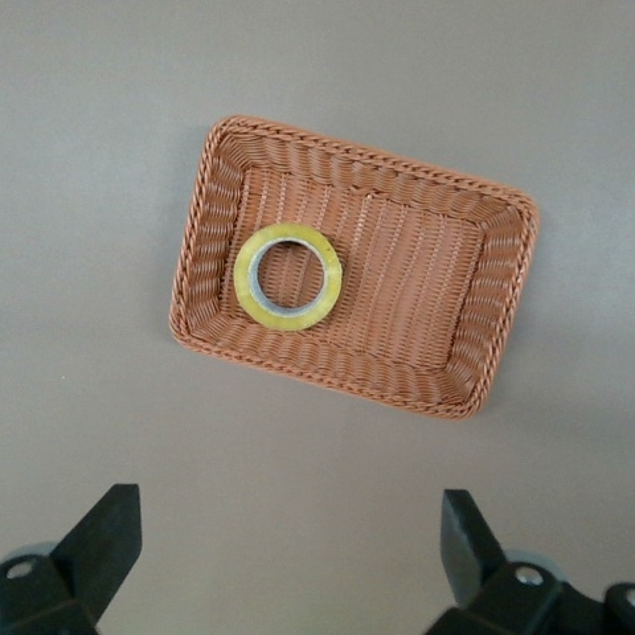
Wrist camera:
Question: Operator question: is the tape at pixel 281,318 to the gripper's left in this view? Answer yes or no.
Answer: Yes.

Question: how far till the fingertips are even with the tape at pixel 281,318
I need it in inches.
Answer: 14.9 in.

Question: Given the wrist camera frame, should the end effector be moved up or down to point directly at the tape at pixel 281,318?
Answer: Up.

